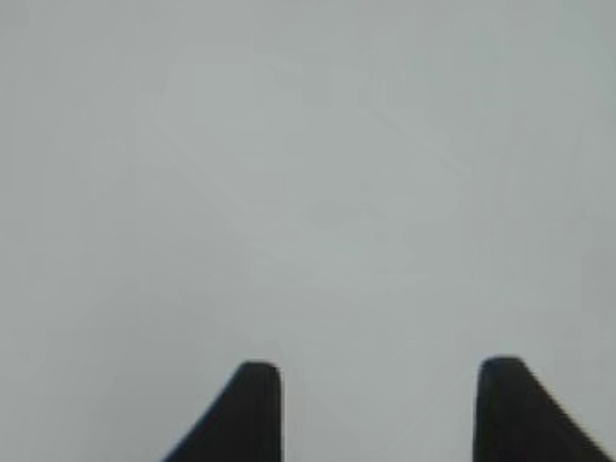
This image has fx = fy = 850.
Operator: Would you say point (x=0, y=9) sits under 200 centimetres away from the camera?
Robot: Yes.
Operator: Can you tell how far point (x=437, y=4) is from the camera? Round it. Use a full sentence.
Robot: The camera's distance to point (x=437, y=4) comes out to 66 centimetres.
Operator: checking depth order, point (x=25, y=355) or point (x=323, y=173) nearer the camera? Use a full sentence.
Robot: In this photo, of point (x=25, y=355) and point (x=323, y=173), the one closer to the camera is point (x=25, y=355).
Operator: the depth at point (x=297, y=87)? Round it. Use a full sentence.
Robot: The camera is separated from point (x=297, y=87) by 59 centimetres.
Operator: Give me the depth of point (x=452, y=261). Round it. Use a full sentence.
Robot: The distance between the lens and point (x=452, y=261) is 48 centimetres.
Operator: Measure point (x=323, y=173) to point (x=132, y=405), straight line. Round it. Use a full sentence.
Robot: The vector from point (x=323, y=173) to point (x=132, y=405) has a length of 19 centimetres.
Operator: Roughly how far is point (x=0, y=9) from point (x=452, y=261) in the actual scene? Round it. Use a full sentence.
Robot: Point (x=452, y=261) lies at a distance from point (x=0, y=9) of about 42 centimetres.
